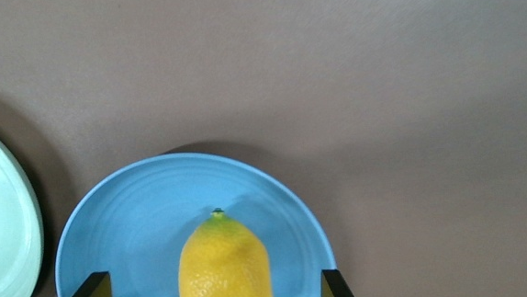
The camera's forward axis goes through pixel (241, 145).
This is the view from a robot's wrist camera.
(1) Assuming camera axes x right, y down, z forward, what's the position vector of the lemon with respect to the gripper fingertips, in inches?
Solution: (0.1, 0.9, 1.4)
